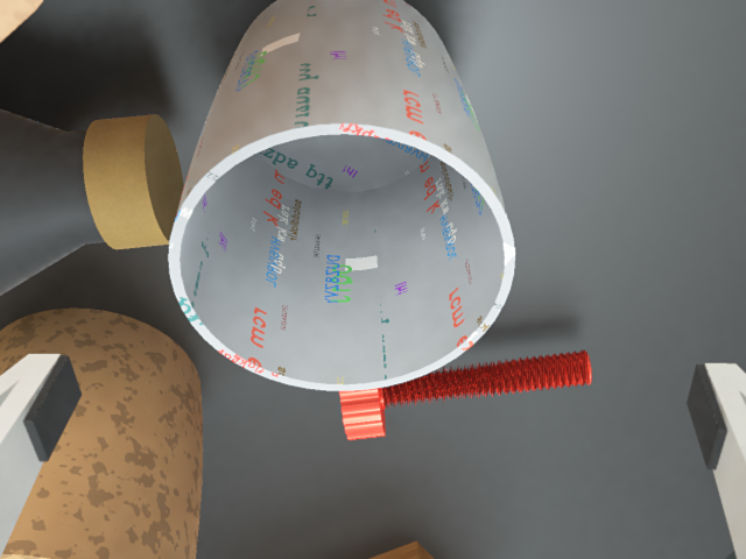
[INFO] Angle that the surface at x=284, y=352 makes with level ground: 90°
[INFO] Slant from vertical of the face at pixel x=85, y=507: 1°
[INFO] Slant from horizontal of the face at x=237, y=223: 87°
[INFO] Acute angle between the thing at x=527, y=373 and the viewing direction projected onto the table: 85°
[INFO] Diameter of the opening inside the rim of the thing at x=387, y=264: 6 centimetres
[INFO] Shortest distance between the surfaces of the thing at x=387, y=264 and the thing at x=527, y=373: 6 centimetres
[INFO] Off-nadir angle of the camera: 40°
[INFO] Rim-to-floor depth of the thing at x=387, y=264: 7 centimetres
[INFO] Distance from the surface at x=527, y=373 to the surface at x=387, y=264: 8 centimetres
